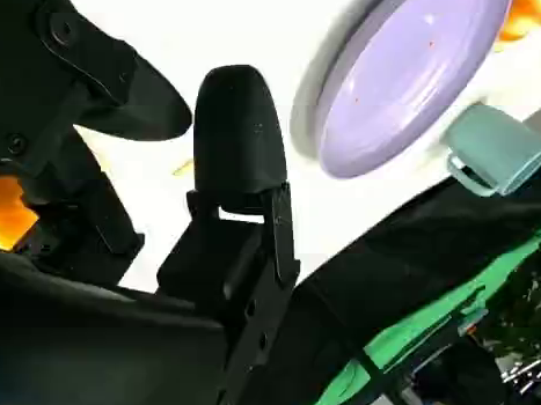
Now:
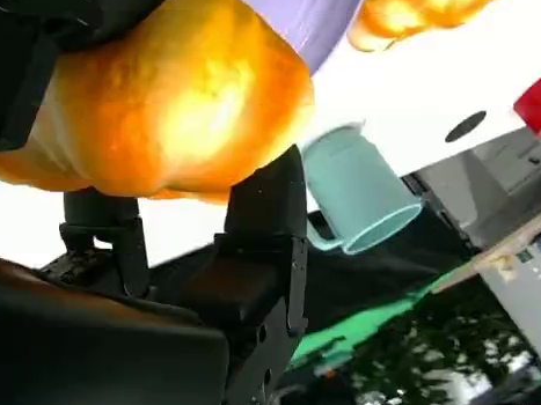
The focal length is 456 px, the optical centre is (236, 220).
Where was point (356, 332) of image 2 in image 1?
[492, 281]
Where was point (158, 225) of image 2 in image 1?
[357, 209]
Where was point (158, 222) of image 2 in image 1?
[358, 207]
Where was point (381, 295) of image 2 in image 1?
[512, 238]
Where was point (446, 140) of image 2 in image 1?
out of view
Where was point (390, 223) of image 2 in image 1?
[531, 164]
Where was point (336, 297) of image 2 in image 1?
[471, 250]
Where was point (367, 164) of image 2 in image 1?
[503, 125]
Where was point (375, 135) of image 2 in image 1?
[495, 102]
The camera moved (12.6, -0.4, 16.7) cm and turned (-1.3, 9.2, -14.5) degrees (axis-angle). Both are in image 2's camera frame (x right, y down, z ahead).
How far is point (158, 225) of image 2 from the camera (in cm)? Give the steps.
Same point in image 1: (357, 209)
Lens distortion: small
With the camera's turn undone = (357, 209) rotated by (1.3, -9.2, 14.5) degrees = (282, 220)
Parallax in x = 282 - 158 = 124 px
Pixels from centre = 282 - 236 = 46 px
Depth = (focal length * move right - pixels from centre * move ahead) / parallax = (456 * 12.6 - 46 * 16.7) / 124 = (5745.6 - 768.2) / 124 = 4977.4 / 124 = 40.1 cm
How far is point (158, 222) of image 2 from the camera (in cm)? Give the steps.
Same point in image 1: (358, 207)
Lens distortion: small
With the camera's turn undone = (358, 207) rotated by (1.3, -9.2, 14.5) degrees = (284, 218)
Parallax in x = 284 - 158 = 126 px
Pixels from centre = 284 - 236 = 48 px
Depth = (focal length * move right - pixels from centre * move ahead) / parallax = (456 * 12.6 - 48 * 16.7) / 126 = (5745.6 - 801.6) / 126 = 4944 / 126 = 39.2 cm
